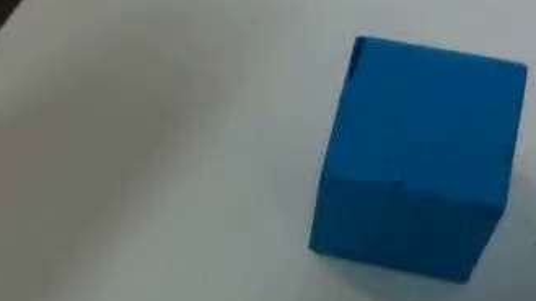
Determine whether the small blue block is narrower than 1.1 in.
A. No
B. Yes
A
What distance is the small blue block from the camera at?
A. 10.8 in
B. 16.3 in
A
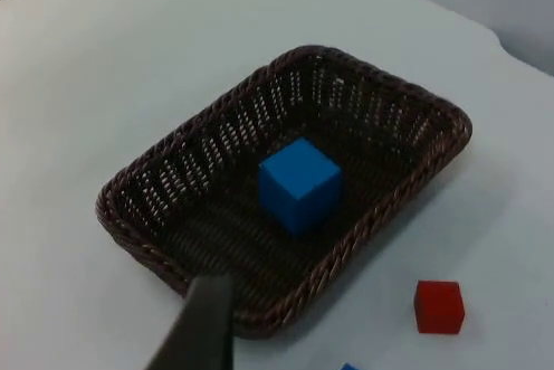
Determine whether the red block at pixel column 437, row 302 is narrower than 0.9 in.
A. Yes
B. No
B
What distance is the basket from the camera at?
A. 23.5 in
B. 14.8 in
A
